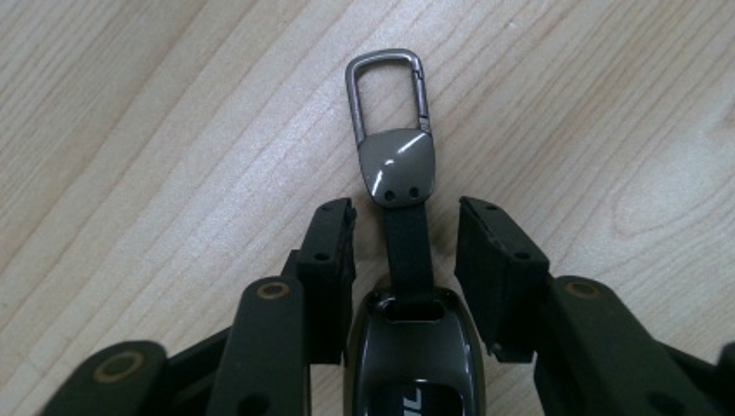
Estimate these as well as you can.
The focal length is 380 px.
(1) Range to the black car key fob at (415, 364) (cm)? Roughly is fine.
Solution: around 10 cm
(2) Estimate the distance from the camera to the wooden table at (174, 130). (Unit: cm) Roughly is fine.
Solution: around 11 cm
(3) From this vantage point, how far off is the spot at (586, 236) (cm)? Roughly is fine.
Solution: around 11 cm
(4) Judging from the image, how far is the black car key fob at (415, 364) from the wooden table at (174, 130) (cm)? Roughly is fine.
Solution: around 10 cm
